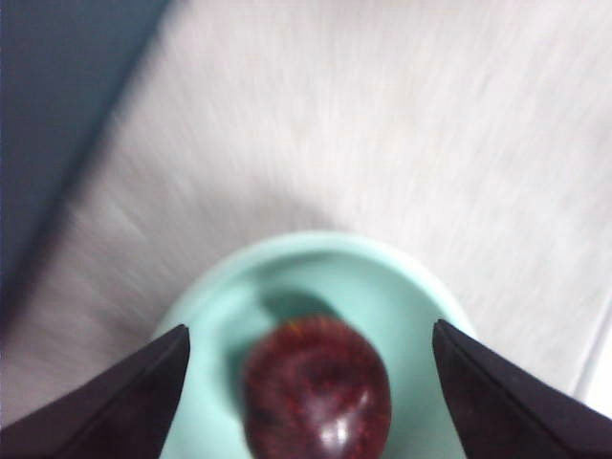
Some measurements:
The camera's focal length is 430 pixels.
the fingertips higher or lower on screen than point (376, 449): higher
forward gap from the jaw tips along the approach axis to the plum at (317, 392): 1.5 cm
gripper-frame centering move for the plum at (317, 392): right: 0.1 cm / down: 3.3 cm
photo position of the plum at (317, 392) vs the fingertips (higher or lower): lower
